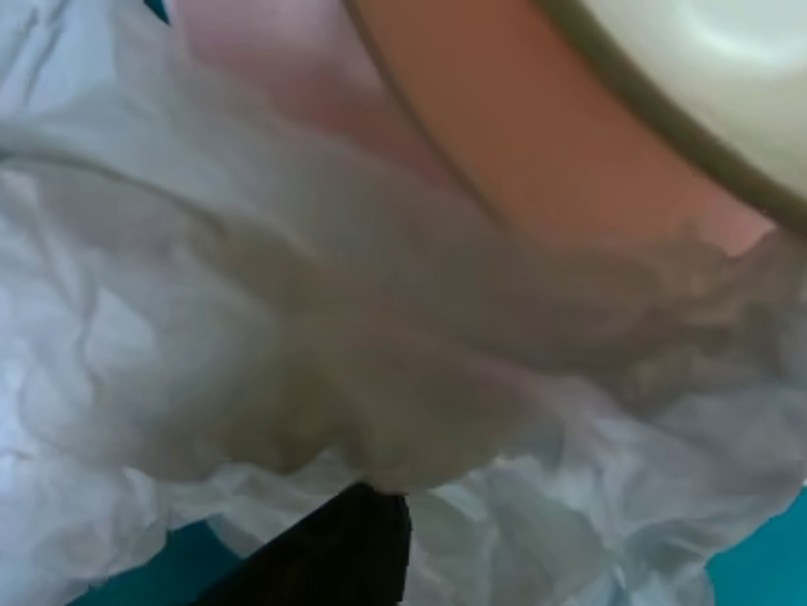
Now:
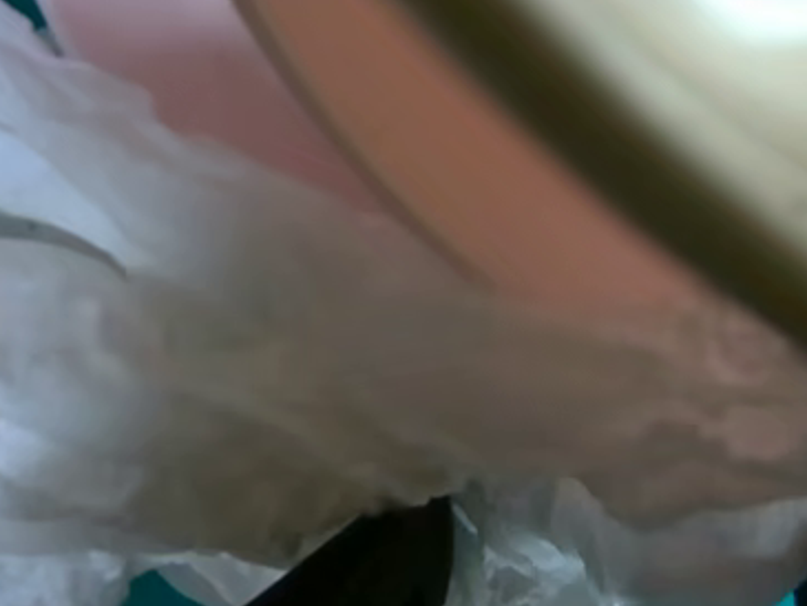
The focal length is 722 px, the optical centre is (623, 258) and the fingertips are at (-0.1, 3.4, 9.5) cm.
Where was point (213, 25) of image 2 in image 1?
[321, 48]
